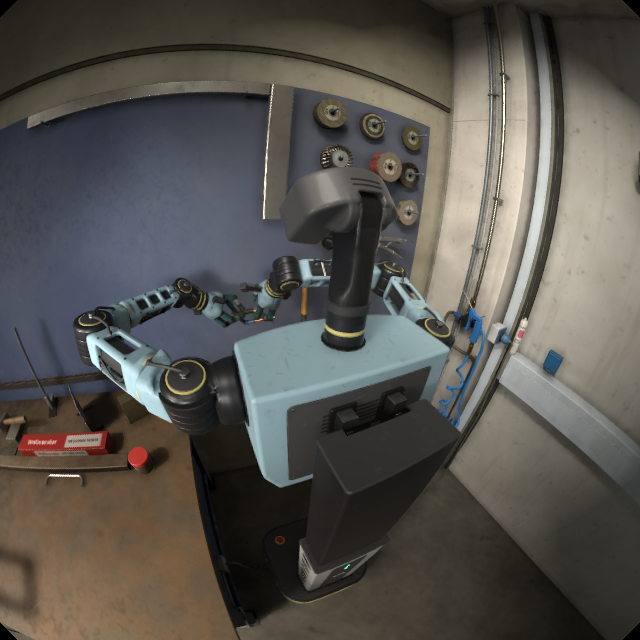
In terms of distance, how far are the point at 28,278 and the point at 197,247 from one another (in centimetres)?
76.4

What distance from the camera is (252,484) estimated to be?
4.767 ft

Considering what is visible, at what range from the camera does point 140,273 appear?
815 millimetres

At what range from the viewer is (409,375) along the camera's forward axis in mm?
370

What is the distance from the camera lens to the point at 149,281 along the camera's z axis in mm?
844

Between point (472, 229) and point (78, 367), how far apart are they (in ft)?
6.452

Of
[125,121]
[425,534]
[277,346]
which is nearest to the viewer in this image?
[277,346]

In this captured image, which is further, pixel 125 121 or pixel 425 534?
pixel 425 534

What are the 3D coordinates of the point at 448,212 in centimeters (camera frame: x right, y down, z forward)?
(69.0, -57.7, 123.1)

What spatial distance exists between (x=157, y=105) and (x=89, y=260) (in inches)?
23.65

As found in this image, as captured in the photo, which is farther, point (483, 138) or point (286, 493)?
point (286, 493)

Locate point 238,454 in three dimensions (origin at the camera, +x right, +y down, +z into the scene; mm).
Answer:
(-518, 854, 1483)

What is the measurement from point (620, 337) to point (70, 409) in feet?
7.885

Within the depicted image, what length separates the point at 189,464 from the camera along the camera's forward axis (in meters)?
0.721

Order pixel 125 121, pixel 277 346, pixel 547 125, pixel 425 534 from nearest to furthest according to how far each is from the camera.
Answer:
pixel 277 346 < pixel 125 121 < pixel 547 125 < pixel 425 534

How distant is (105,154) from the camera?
1.851ft

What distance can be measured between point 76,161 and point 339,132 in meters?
1.006

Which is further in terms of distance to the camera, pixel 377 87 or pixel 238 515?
pixel 238 515

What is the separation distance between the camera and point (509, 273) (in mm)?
1018

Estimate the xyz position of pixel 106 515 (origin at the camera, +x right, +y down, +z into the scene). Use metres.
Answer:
(-0.653, 0.598, 0.461)

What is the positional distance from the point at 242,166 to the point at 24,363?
52.40 inches

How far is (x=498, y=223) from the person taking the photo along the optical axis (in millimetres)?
973

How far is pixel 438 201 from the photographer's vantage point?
124.9cm
